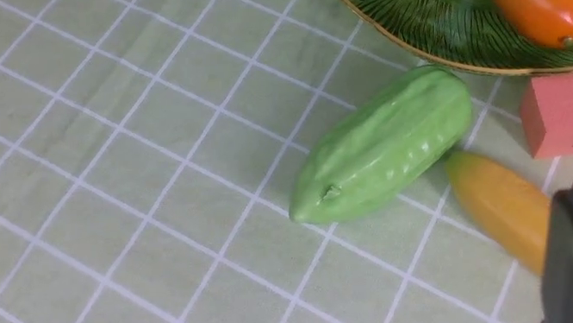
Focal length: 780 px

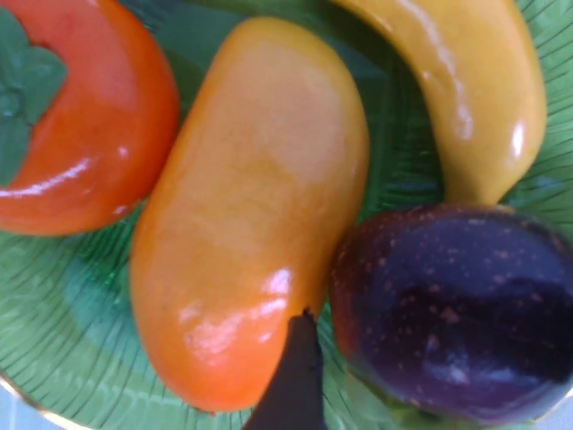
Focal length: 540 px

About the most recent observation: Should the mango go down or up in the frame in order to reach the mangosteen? Down
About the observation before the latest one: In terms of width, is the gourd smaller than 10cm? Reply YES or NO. YES
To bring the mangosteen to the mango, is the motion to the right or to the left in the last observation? Left
